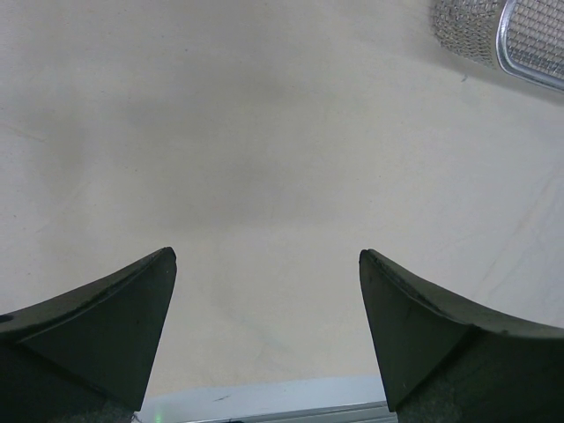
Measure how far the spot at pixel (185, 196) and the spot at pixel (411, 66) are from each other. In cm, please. Taking depth into account, the spot at pixel (185, 196) and the spot at pixel (411, 66) are 18.0cm apart.
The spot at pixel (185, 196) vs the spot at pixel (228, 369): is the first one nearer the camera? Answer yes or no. yes
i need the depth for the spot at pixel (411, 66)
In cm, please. The spot at pixel (411, 66) has a depth from the camera of 23.6cm.
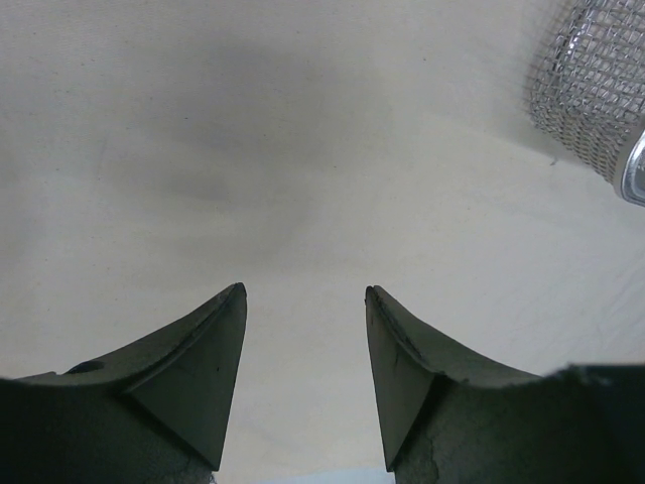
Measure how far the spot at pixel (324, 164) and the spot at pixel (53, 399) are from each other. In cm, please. Taking depth into account, the spot at pixel (324, 164) and the spot at pixel (53, 399) are 15.2cm apart.
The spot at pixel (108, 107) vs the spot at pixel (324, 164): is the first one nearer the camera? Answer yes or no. yes
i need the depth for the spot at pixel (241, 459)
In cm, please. The spot at pixel (241, 459) has a depth from the camera of 31.7cm.
